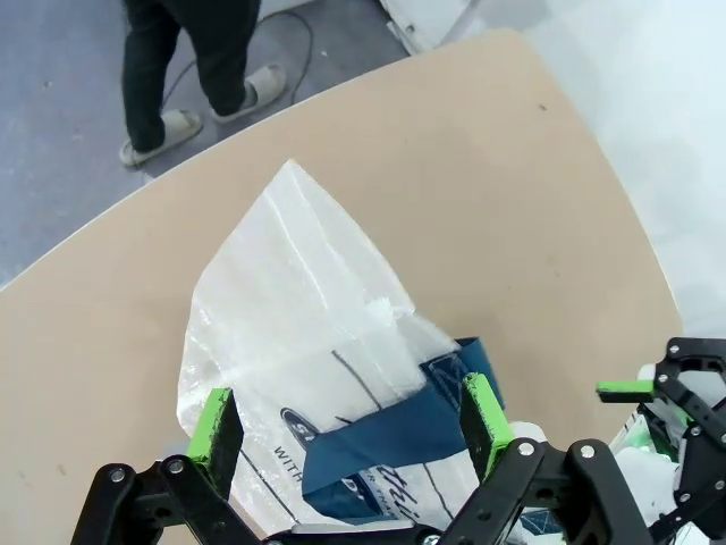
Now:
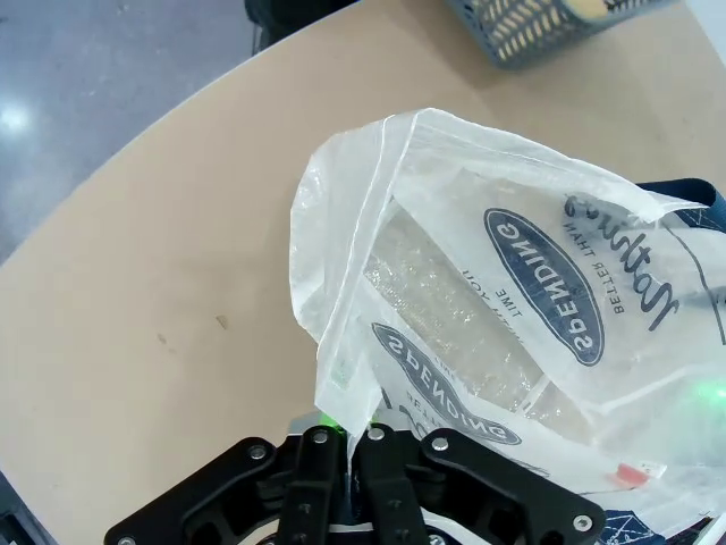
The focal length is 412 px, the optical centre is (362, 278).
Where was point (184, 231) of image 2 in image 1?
[27, 393]
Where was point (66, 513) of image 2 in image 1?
out of view
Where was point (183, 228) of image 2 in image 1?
[26, 390]
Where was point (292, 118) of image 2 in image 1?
[107, 298]
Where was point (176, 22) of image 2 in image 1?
[94, 104]
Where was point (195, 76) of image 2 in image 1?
[106, 165]
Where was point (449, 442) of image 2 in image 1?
on the gripper
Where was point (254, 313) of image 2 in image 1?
[85, 470]
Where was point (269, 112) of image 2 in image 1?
[88, 291]
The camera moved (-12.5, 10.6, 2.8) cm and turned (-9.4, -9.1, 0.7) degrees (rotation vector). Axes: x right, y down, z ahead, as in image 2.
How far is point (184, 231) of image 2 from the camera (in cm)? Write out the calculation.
In image 1: (27, 393)
Lens distortion: too large to triangulate
Depth by eye ≈ 34.2 cm
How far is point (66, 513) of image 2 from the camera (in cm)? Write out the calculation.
In image 1: out of view, so can't triangulate
Depth by eye ≈ 33.0 cm
